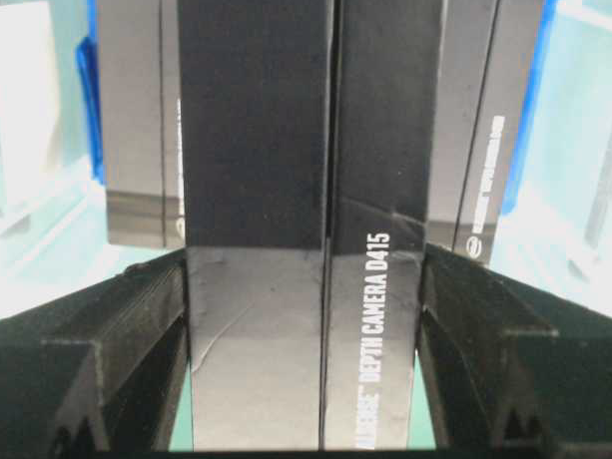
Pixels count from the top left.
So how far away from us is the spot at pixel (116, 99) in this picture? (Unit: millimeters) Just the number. 322
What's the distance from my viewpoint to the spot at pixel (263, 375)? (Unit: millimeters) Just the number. 152
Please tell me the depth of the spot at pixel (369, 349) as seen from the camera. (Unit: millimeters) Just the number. 150
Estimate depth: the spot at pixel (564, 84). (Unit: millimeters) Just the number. 366
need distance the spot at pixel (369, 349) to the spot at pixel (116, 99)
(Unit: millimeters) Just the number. 223
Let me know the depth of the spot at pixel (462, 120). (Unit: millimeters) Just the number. 317
